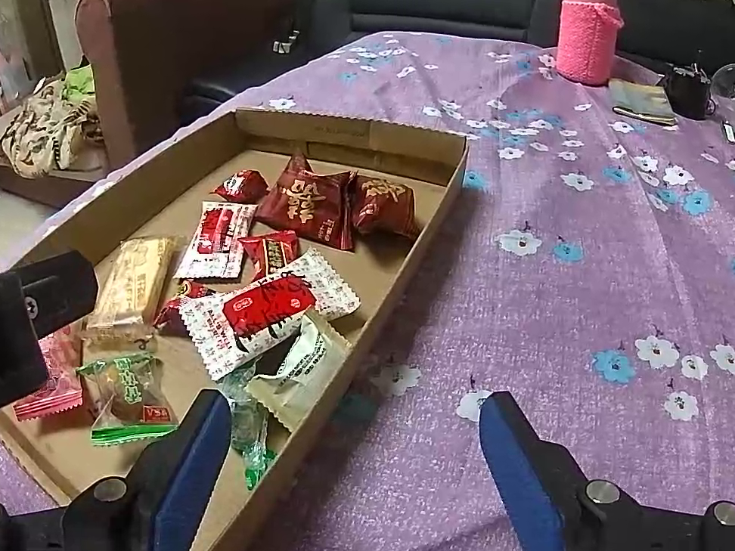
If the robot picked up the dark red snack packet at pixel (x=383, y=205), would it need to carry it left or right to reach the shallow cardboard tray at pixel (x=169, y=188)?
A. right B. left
B.

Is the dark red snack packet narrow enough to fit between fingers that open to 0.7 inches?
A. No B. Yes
A.

